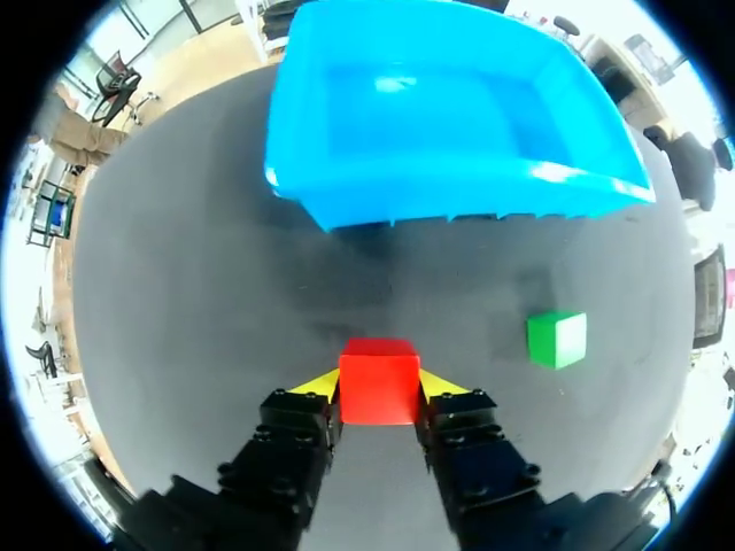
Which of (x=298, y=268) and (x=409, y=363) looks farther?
(x=298, y=268)

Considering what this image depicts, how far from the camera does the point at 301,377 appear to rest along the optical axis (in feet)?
0.425

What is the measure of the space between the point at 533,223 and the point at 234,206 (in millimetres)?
201

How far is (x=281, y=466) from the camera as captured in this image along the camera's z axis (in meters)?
0.048

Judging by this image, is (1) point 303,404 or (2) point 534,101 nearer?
(1) point 303,404

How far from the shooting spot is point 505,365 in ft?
0.433

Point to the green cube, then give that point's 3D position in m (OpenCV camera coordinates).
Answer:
[557, 339], at (0.100, 0.033, 0.105)

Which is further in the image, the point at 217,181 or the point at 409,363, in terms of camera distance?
the point at 217,181

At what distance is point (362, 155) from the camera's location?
134 mm

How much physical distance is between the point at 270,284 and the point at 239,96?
0.180 m

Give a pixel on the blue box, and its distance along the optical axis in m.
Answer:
[461, 189], 0.087 m

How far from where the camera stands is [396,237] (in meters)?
0.136

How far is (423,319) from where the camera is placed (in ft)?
0.435

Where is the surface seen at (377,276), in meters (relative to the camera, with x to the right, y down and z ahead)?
(-0.001, -0.003, 0.134)

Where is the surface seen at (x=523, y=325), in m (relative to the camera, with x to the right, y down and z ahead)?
(0.093, 0.029, 0.134)

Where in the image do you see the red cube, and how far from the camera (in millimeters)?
[378, 380], 88 millimeters

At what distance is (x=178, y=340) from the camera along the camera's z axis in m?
0.128

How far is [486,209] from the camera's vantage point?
0.120 m

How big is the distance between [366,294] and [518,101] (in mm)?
210

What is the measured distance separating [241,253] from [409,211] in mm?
104
